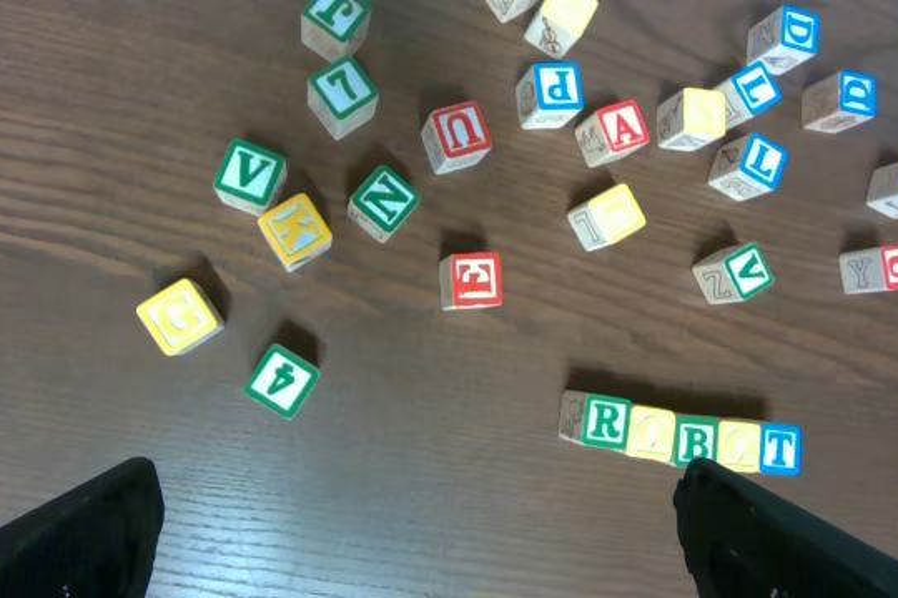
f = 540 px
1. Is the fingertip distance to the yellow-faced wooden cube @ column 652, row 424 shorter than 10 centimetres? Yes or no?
No
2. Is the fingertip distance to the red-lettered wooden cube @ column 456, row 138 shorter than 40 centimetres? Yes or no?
Yes
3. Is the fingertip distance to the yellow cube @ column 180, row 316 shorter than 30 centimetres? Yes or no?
Yes
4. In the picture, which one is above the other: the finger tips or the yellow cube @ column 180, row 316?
The yellow cube @ column 180, row 316
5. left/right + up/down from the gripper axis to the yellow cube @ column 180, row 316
Left: 12.0 centimetres, down: 5.8 centimetres
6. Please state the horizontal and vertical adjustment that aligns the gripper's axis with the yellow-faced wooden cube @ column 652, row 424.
Right: 14.3 centimetres, down: 13.7 centimetres
